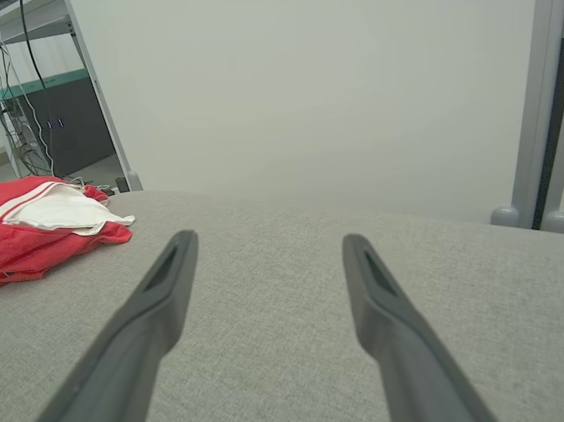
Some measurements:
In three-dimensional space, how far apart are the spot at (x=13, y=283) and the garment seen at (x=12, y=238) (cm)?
6.4 cm
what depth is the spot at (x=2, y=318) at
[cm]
32.2 cm
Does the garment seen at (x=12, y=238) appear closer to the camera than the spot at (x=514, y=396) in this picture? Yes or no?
no
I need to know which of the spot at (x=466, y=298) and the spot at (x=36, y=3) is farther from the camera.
the spot at (x=36, y=3)
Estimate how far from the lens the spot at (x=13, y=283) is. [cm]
37.5 cm
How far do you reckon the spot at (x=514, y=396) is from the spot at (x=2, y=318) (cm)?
39.9 cm
